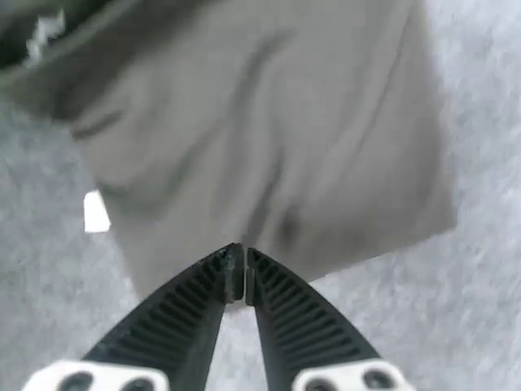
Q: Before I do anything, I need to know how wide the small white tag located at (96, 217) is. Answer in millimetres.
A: Approx. 11 mm
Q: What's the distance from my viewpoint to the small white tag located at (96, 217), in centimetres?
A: Approx. 18.7 cm
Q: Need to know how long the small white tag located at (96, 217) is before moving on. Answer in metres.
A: Approx. 0.021 m
